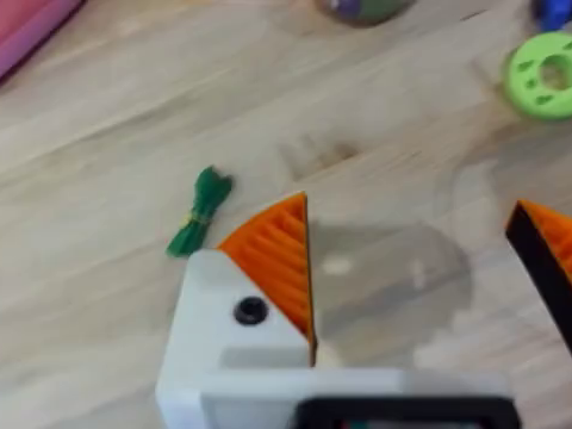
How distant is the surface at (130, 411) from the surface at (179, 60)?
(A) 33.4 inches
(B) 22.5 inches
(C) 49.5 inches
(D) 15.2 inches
(D) 15.2 inches

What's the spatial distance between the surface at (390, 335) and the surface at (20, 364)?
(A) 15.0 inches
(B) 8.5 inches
(A) 15.0 inches

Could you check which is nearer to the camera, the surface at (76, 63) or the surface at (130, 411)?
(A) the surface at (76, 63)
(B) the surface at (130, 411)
(B) the surface at (130, 411)

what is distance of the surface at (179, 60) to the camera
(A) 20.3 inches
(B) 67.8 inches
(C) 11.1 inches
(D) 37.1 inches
(A) 20.3 inches

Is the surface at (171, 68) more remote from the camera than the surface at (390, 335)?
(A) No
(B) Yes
(B) Yes

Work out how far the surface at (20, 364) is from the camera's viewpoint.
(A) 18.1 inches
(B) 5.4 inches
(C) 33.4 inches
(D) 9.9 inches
(A) 18.1 inches

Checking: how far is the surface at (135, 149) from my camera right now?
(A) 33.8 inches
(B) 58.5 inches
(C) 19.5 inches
(C) 19.5 inches

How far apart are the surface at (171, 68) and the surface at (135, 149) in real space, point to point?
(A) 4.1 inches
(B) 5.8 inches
(A) 4.1 inches

